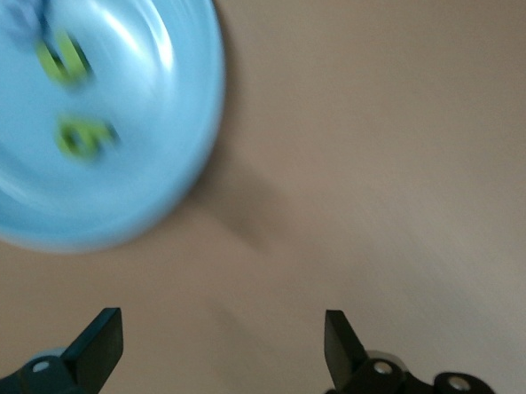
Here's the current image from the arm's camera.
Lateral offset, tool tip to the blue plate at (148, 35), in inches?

Left by 1.8in

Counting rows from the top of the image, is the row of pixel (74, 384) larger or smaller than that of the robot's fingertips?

Larger

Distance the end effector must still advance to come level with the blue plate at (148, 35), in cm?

4.5cm

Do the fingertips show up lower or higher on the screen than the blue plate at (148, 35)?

Lower

